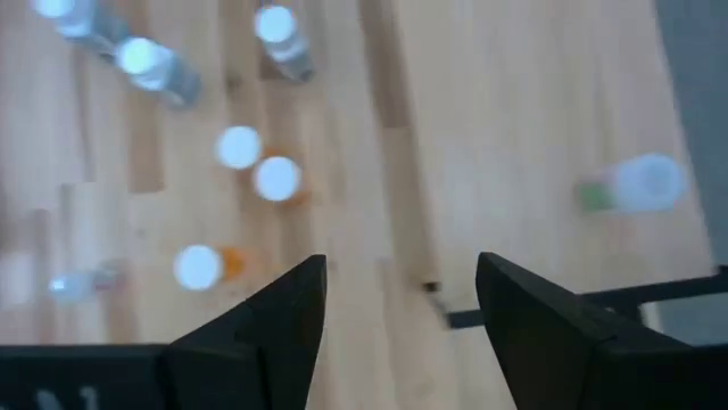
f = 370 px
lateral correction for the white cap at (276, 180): left
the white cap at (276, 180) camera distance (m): 0.372
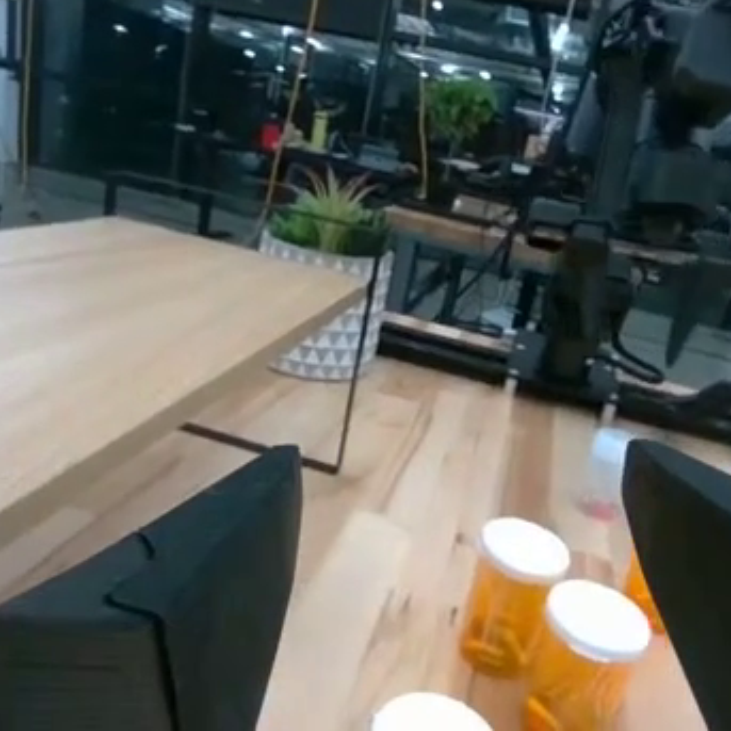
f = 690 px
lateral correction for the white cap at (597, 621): right
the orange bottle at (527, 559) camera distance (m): 0.330
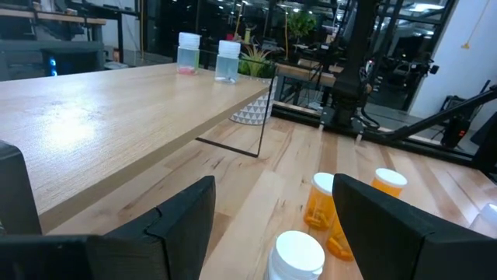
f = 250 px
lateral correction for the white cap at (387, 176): right
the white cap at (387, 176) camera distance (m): 0.376
